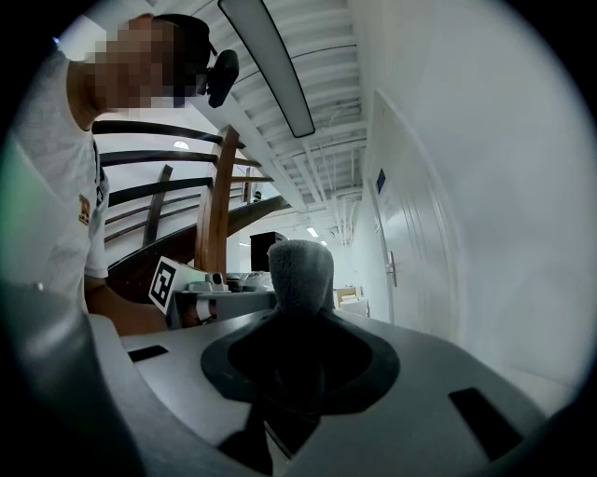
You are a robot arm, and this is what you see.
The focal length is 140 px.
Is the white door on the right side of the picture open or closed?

The door appears to be closed.

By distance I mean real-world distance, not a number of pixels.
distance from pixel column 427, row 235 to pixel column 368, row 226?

1.65 m

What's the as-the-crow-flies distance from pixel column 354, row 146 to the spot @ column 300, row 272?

1.83 m

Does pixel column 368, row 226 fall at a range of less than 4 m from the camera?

yes

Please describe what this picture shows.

The picture shows a wide-angle view over a grey device with a fuzzy grey object at its centre, with a person in a white shirt on the left, dark wooden railings behind them, and a white wall on the right.

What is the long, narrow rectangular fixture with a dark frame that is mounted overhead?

A ceiling light.

